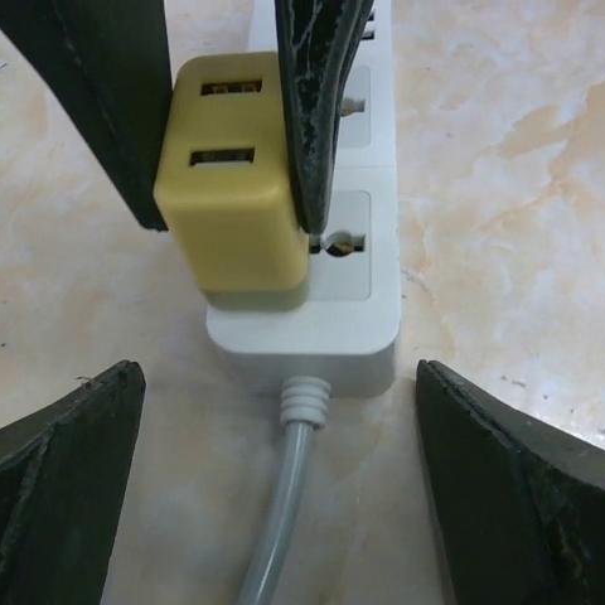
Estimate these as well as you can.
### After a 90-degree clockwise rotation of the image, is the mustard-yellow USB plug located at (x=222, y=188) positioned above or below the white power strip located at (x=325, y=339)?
above

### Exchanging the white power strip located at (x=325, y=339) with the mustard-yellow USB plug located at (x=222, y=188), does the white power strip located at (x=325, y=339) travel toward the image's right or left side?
left

